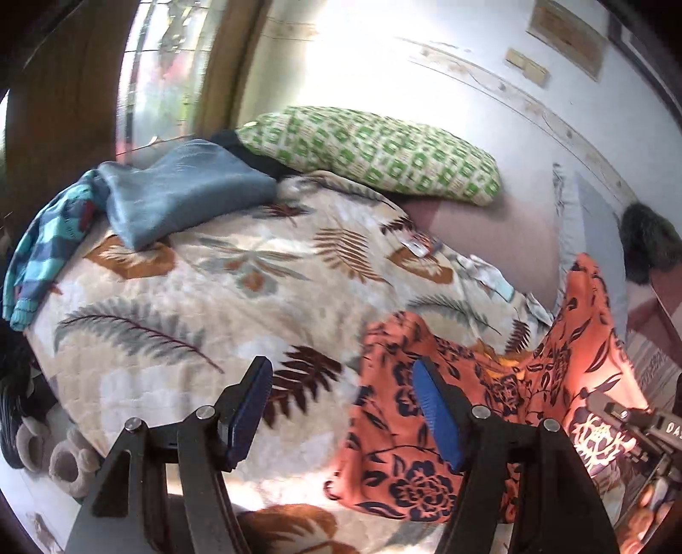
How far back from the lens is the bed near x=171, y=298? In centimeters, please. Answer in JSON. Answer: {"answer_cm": 27.0}
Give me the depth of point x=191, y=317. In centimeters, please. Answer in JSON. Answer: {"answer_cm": 26.4}
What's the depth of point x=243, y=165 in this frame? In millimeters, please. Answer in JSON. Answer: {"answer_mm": 500}
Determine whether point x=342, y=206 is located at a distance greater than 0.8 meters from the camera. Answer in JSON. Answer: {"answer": false}
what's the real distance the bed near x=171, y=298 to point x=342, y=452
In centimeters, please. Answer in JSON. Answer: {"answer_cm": 25.8}
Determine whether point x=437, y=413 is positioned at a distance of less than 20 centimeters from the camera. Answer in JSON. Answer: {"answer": true}
